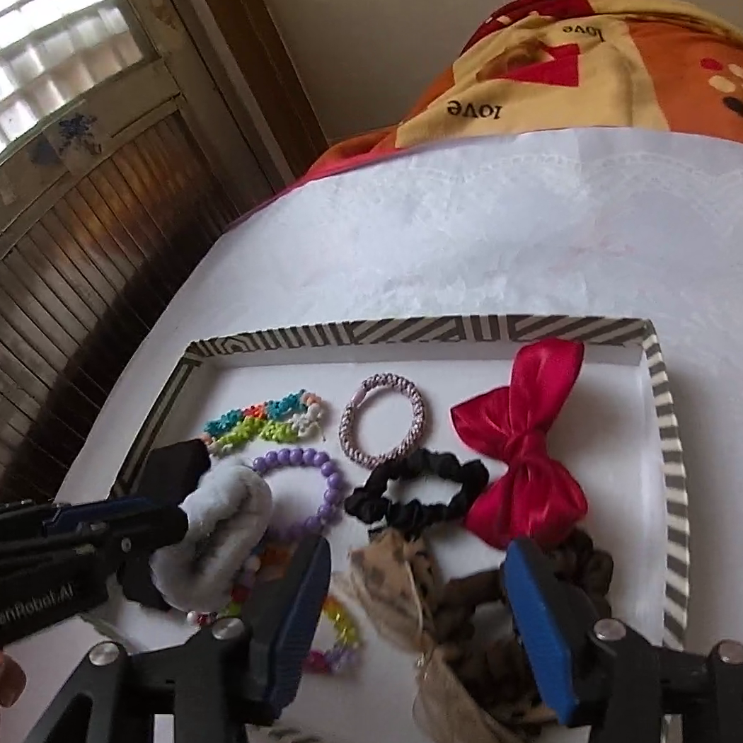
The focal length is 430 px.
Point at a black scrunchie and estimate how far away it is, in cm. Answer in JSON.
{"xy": [364, 504], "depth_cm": 20.9}
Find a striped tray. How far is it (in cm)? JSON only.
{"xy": [619, 344], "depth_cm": 22.0}
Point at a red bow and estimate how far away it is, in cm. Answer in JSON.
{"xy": [537, 500], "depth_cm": 17.4}
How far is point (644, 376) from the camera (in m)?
0.213
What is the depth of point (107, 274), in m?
0.427
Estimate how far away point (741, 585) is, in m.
0.151
